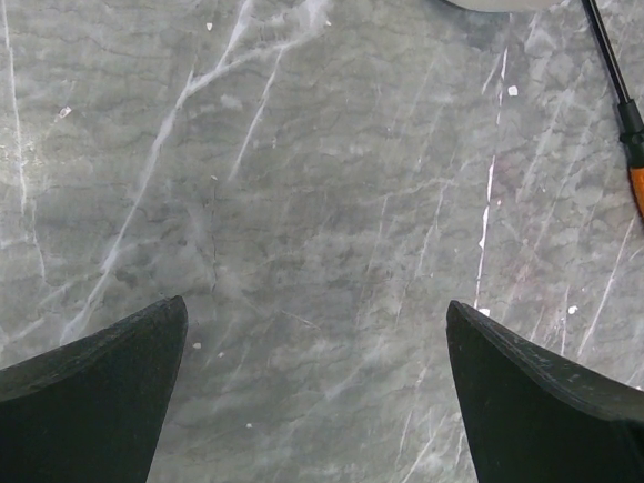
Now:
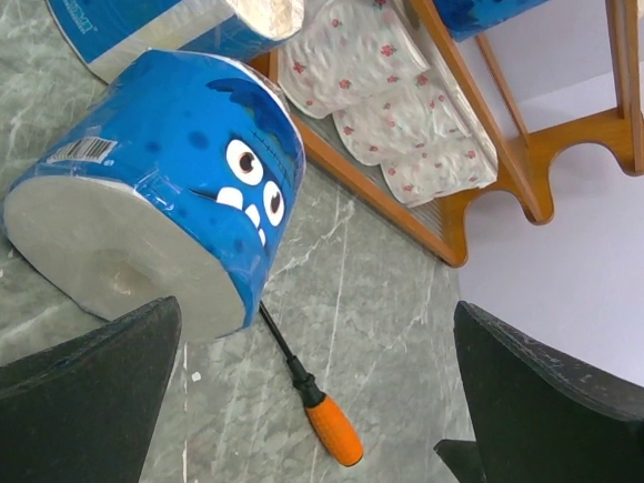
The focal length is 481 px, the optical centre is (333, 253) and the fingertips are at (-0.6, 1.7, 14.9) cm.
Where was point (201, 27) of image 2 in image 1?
out of view
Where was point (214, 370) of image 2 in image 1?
[533, 90]
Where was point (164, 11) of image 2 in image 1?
out of view
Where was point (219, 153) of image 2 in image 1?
out of view
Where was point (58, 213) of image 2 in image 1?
out of view
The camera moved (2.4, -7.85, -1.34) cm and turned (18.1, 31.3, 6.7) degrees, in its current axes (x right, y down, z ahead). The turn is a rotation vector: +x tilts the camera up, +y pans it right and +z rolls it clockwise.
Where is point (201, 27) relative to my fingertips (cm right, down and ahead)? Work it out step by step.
Same point in image 1: out of view, so can't triangulate
Depth by eye ≈ 24.4 cm
Right of the camera ≈ -6.8 cm
Down from the camera ≈ -11.6 cm
From the fingertips = (right, down, depth) - fingertips = (-6.8, -11.6, 24.4) - (-0.6, 1.7, 14.9) = (-6.2, -13.3, 9.5) cm
Between the fingers? no
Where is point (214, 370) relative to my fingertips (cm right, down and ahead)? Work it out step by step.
Same point in image 1: (533, 90)
Lens distortion: small
Corrected for the turn = (533, 90) rotated by (-18.1, -31.3, -6.7) degrees = (245, 251)
Shift in y = 251 - 370 = -119 px
Pixels from centre = 251 - 253 = -2 px
Depth = (focal length × move down - pixels from centre × move ahead) / shift = (481 × (-7.85) - (-2) × (-1.34)) / (-119) = (-3775.85 - 2.68) / (-119) = -3778.53 / (-119) = 31.8 cm
Right of the camera = (x - centre x) × depth / focal length = (214 - 333) × 31.8 / 481 = -7.9 cm
Down from the camera = (y - centre y) × depth / focal length = (370 - 253) × 31.8 / 481 = 7.7 cm
From the fingertips = (right, down, depth) - fingertips = (-7.9, 7.7, 31.8) - (-0.6, 1.7, 14.9) = (-7.3, 6.0, 16.9) cm
Between the fingers? no
